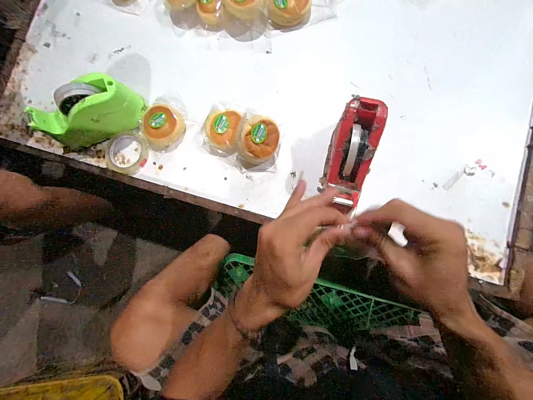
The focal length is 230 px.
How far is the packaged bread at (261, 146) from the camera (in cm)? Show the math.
Edge pixels: (258, 114), (258, 172)
True size ≈ 12.0 cm
Size in the image = 172 − 114 = 58 px
Depth = focal length × true size ÷ size in the image = 230 × 12.0 ÷ 58 = 47.6 cm
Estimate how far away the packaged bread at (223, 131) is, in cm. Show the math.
Edge pixels: (227, 108), (227, 155)
True size ≈ 10.1 cm
Size in the image = 155 − 108 = 47 px
Depth = focal length × true size ÷ size in the image = 230 × 10.1 ÷ 47 = 49.4 cm
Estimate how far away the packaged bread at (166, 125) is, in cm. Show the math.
Edge pixels: (163, 98), (163, 152)
True size ≈ 11.9 cm
Size in the image = 152 − 98 = 54 px
Depth = focal length × true size ÷ size in the image = 230 × 11.9 ÷ 54 = 50.7 cm
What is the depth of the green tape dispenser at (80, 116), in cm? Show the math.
Edge pixels: (32, 128), (131, 89)
True size ≈ 22.4 cm
Size in the image = √((131 − 32)² + (128 − 89)²) = 106 px
Depth = focal length × true size ÷ size in the image = 230 × 22.4 ÷ 106 = 48.6 cm
